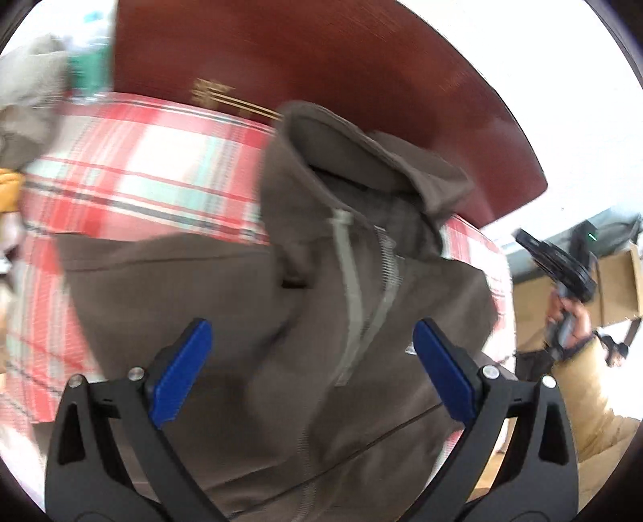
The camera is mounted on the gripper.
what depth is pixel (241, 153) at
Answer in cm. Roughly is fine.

29 centimeters from the camera.

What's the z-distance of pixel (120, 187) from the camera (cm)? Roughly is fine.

It's about 20 centimeters away.

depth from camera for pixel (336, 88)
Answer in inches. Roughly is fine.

Maybe 10 inches.

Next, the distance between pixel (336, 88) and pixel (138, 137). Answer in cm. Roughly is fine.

The distance is about 26 centimeters.

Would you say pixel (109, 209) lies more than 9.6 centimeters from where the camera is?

yes

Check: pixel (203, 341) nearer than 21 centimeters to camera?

yes

